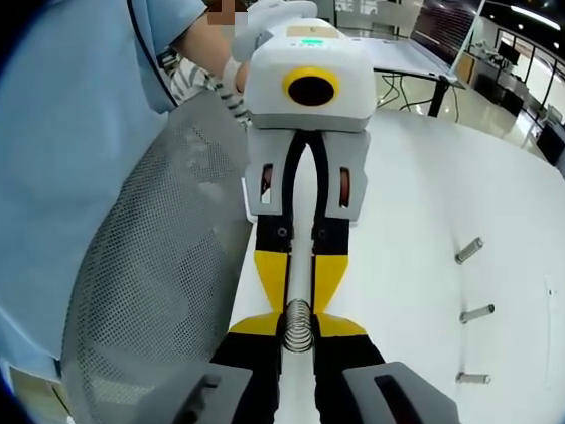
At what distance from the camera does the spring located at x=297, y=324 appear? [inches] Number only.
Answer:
4.2
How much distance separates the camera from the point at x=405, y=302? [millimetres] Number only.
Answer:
208
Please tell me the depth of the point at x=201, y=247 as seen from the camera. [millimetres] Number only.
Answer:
252
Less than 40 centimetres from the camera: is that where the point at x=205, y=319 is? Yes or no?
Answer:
yes
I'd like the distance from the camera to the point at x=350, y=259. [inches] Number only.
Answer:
9.9
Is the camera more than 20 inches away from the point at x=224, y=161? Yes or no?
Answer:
no
